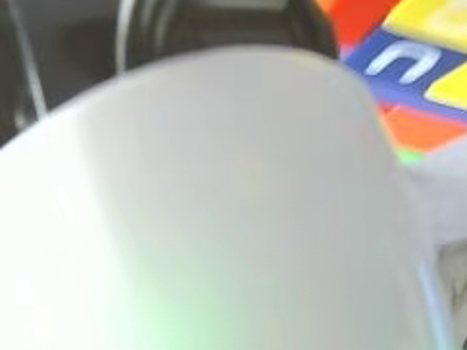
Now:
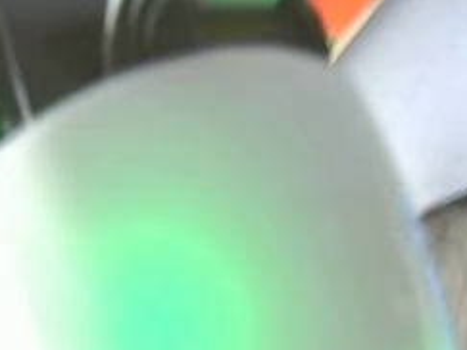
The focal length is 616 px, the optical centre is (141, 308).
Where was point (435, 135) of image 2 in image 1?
out of view
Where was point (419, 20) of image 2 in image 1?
out of view
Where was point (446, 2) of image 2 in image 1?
out of view
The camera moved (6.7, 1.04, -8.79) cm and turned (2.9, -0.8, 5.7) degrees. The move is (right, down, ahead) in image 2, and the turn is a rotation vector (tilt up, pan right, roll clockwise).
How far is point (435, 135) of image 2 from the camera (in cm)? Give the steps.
Same point in image 1: out of view, so can't triangulate
Estimated depth ≈ 35.0 cm
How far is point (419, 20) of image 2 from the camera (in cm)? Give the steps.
Same point in image 1: out of view, so can't triangulate
Estimated depth ≈ 23.2 cm
